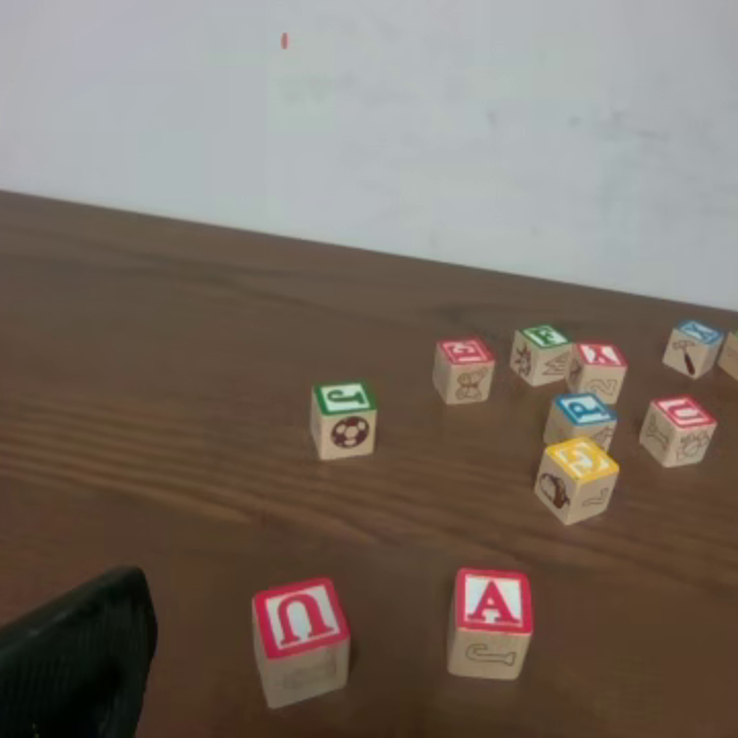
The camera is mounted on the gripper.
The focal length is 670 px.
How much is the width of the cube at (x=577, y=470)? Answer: about 0.048 m
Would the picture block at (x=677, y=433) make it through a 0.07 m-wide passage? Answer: yes
